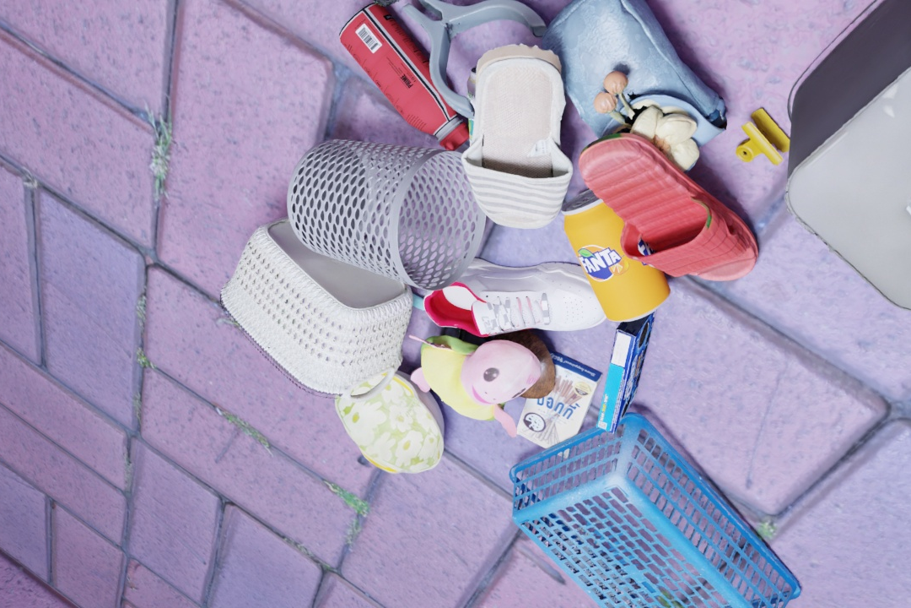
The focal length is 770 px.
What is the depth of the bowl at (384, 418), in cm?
116.1
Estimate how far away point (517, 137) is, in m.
0.768
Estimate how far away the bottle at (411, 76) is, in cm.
86.8
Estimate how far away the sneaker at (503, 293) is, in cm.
94.2
